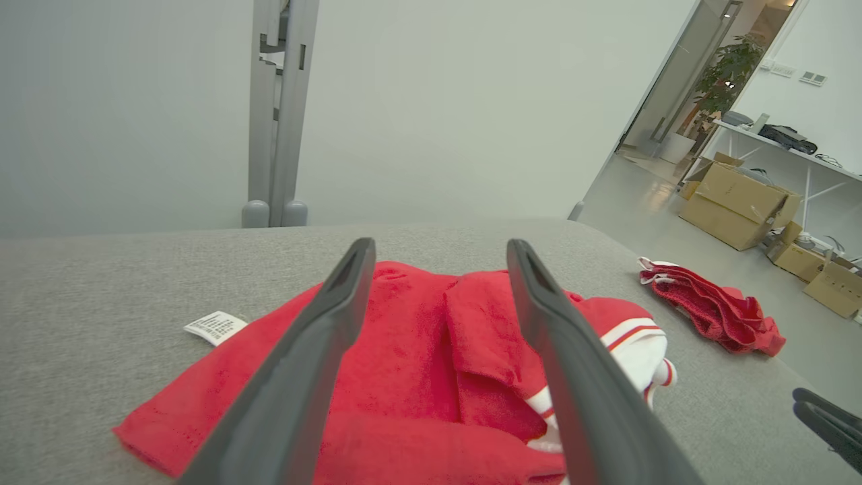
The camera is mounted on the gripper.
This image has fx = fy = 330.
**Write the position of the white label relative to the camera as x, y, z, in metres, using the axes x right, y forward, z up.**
(-0.137, 0.203, -0.060)

